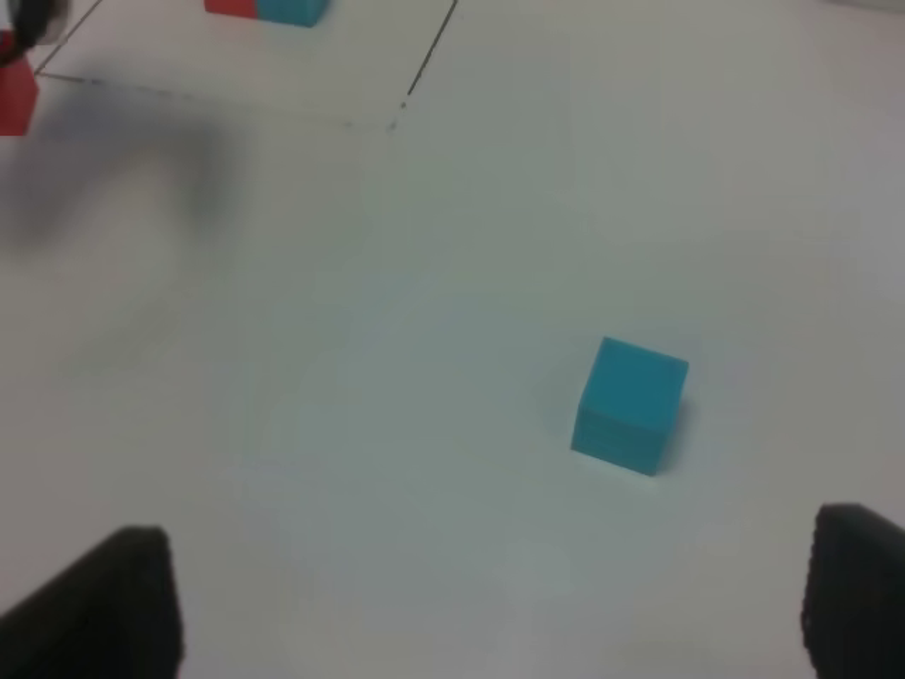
If you want to line up with the cyan cube at (632, 392), is it a left or a right move?
Right.

